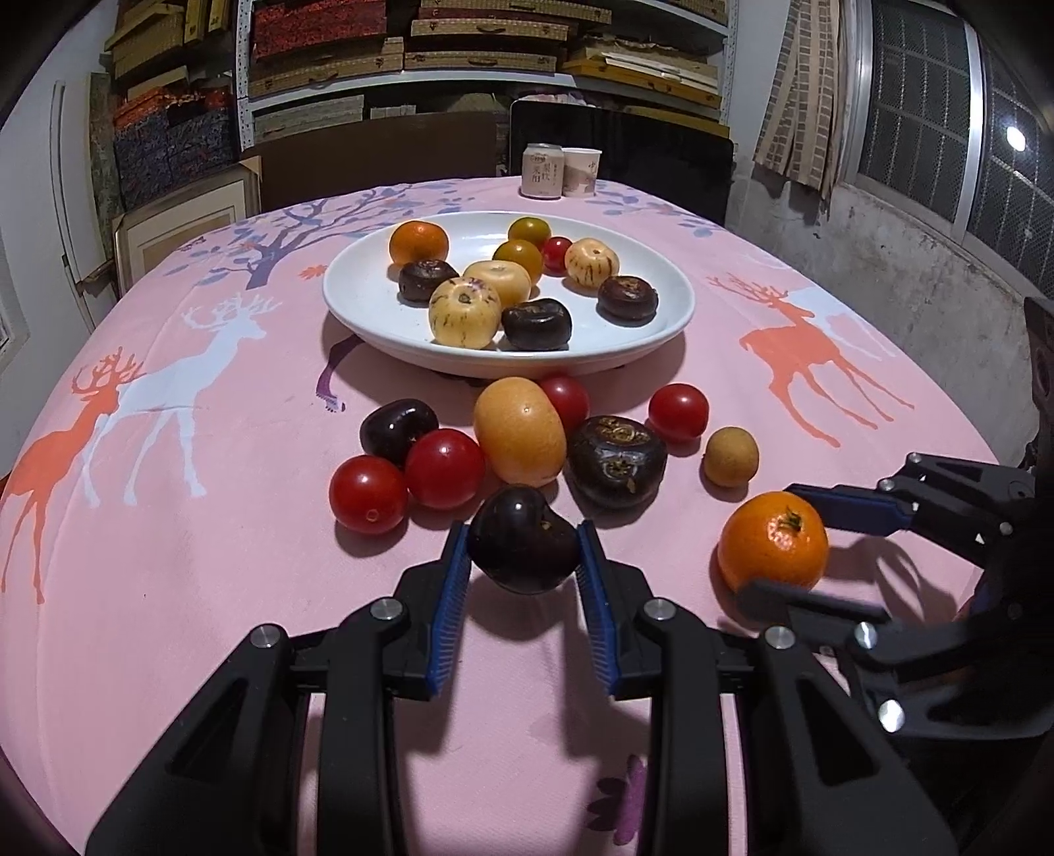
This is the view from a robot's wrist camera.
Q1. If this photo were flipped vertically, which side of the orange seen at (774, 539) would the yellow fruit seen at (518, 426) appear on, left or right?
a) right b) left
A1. b

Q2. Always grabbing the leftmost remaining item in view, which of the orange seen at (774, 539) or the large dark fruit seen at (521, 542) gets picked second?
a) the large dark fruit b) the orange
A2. b

